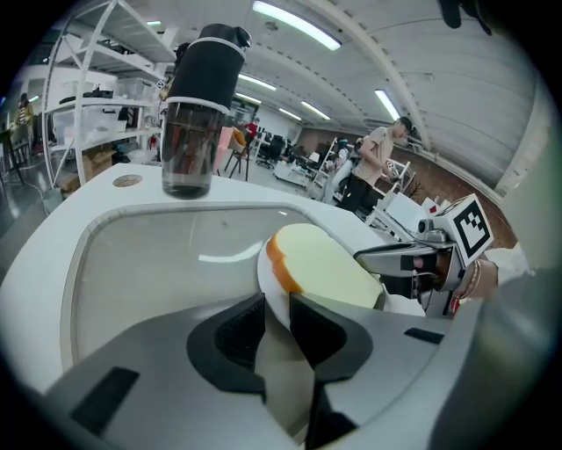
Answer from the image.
The camera's distance to the point at (x=255, y=220) is greater than its distance to the point at (x=162, y=229) by 8.9 cm.
The bread seen at (x=328, y=268) is at a depth of 13.4 cm.
The direct distance between the bread seen at (x=328, y=268) and the point at (x=210, y=293) works out to 11.8 cm.
Of the point at (x=210, y=293) and the point at (x=231, y=241), the one with the larger depth is the point at (x=231, y=241).
Straight-line distance, the point at (x=231, y=241) to the point at (x=255, y=220): 6.6 cm.
